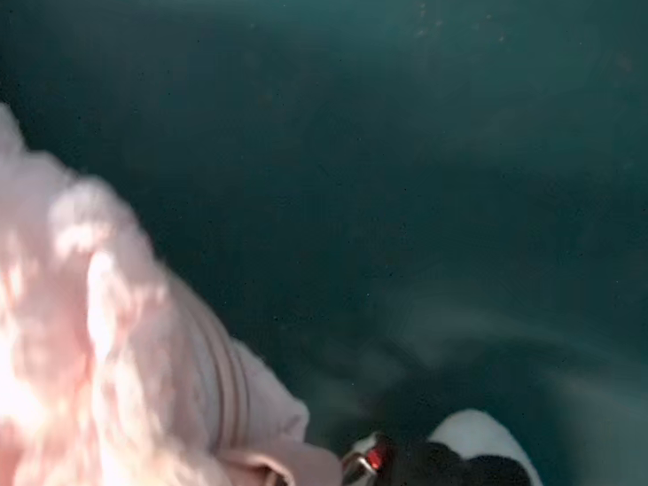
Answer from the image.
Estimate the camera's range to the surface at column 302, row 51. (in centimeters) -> about 17 cm
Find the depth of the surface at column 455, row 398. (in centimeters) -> about 16 cm
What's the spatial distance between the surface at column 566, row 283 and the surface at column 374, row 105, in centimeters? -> about 6 cm
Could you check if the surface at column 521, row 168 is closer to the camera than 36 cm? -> yes
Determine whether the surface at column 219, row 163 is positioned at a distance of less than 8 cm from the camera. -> no
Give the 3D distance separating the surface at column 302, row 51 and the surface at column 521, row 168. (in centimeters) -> about 6 cm
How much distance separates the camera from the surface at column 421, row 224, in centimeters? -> about 16 cm
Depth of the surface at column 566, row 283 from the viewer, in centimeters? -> about 15 cm
